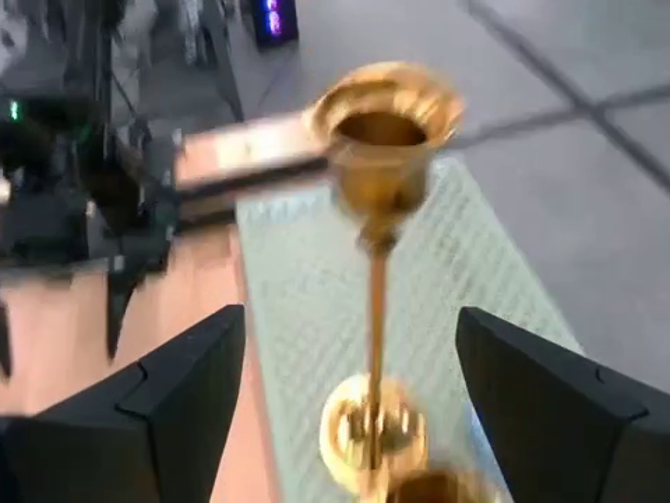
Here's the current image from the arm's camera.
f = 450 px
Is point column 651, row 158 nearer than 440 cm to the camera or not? Yes.
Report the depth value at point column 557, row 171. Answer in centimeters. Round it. 177 cm.
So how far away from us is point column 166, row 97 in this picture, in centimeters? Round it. 184 cm.
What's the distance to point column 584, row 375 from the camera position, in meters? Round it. 0.07 m.
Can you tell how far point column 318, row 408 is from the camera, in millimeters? 299 mm.
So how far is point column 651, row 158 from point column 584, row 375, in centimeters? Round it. 210 cm.
